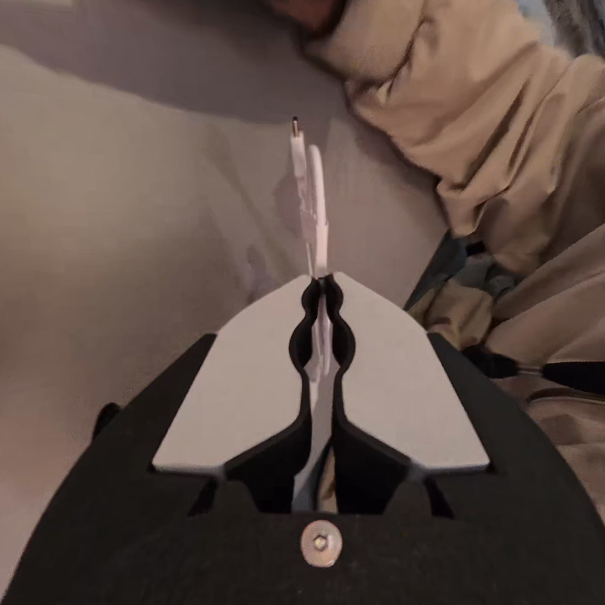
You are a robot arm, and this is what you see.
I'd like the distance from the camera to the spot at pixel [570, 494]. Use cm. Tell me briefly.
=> From the viewpoint of this photo, the spot at pixel [570, 494] is 5.5 cm away.
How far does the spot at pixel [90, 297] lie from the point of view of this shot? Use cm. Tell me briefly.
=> Seen from the camera, the spot at pixel [90, 297] lies at a depth of 18.3 cm.
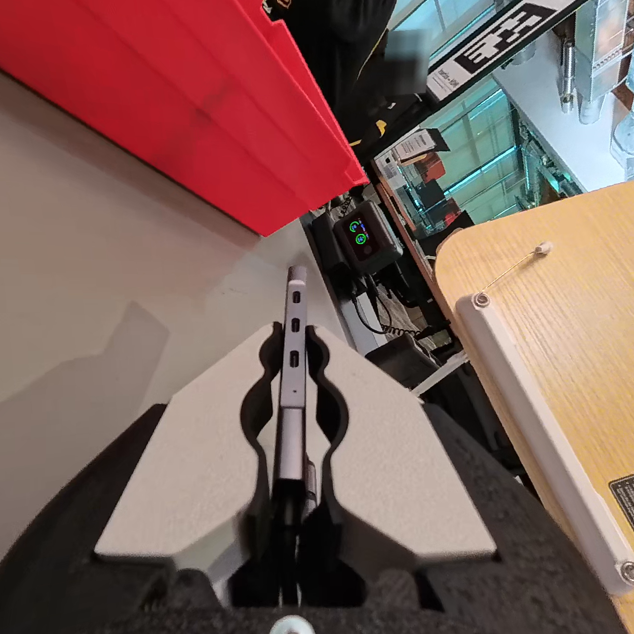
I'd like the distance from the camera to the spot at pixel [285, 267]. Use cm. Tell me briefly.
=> From the viewpoint of this photo, the spot at pixel [285, 267] is 39.3 cm away.
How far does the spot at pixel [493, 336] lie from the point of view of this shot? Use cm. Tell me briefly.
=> Seen from the camera, the spot at pixel [493, 336] lies at a depth of 29.1 cm.
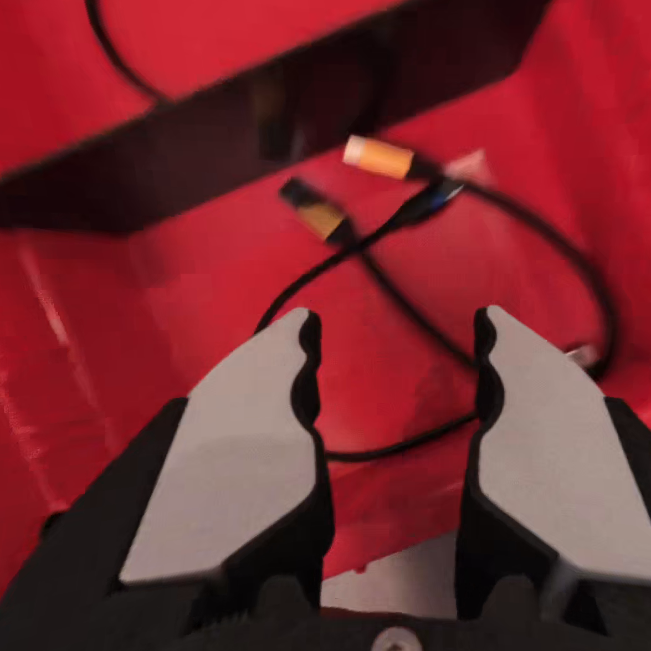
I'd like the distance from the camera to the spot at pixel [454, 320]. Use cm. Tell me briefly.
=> From the viewpoint of this photo, the spot at pixel [454, 320] is 18.7 cm away.
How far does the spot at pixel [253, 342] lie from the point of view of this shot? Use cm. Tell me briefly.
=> Seen from the camera, the spot at pixel [253, 342] lies at a depth of 11.3 cm.
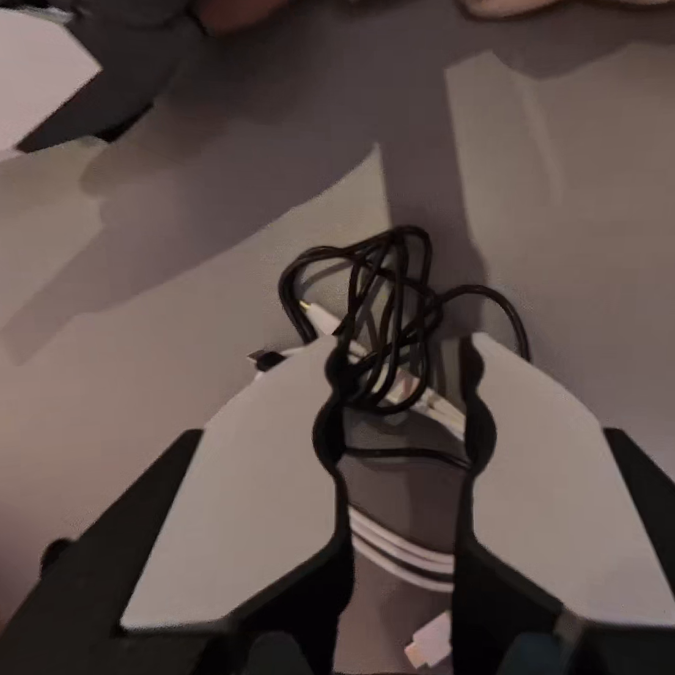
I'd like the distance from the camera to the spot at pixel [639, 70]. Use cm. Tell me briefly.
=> From the viewpoint of this photo, the spot at pixel [639, 70] is 17.4 cm away.
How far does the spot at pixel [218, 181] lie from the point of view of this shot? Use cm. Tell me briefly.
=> Seen from the camera, the spot at pixel [218, 181] lies at a depth of 23.3 cm.
